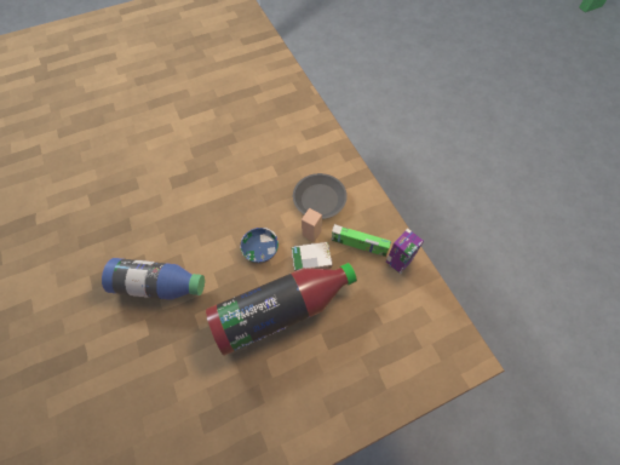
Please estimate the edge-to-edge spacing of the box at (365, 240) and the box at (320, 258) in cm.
~1.0 cm
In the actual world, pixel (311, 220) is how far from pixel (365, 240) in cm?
~8.7 cm
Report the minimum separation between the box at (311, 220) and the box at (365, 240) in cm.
~2.0 cm
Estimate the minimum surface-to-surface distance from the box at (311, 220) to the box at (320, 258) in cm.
~0.8 cm
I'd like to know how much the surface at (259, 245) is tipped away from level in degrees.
~0 deg
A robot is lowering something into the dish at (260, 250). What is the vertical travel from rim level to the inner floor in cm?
~1.4 cm
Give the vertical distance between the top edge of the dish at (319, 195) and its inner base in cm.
~1.2 cm
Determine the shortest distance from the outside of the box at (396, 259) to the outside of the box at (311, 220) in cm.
~11.4 cm
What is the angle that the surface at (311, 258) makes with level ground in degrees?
~0 deg
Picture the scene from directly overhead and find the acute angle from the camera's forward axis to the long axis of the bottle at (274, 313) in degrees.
~67 deg
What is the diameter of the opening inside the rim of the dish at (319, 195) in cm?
~8.4 cm
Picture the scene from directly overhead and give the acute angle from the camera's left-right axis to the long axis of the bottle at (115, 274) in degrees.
~7 deg
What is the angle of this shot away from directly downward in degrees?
~28 deg
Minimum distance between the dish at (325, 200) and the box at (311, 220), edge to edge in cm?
~0.6 cm
